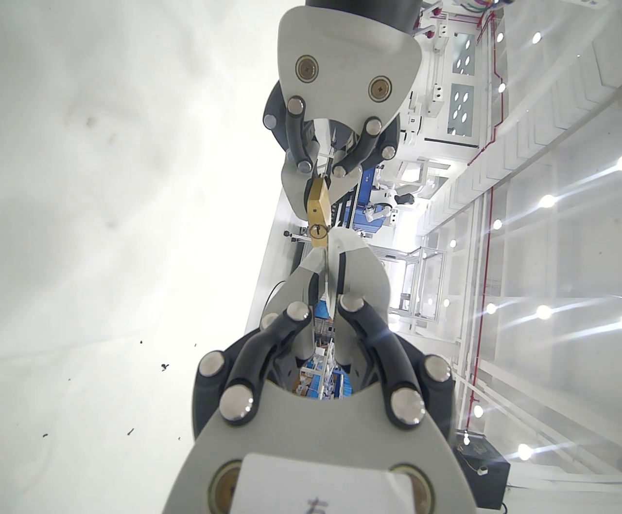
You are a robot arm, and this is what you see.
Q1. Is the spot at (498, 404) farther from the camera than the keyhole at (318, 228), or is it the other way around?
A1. the spot at (498, 404)

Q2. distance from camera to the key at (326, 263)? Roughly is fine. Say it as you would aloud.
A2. one hundred sixteen millimetres

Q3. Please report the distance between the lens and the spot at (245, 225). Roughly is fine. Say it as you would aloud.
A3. three hundred ninety-two millimetres

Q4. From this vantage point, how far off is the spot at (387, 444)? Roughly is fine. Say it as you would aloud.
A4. fifty-two millimetres

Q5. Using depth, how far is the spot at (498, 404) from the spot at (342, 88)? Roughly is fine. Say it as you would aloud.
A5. four thousand nine hundred ninety-eight millimetres

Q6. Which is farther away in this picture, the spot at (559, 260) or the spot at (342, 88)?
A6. the spot at (559, 260)

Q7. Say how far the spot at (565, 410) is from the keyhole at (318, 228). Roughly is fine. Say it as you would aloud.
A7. four thousand two hundred forty-three millimetres

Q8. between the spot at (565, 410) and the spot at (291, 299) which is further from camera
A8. the spot at (565, 410)

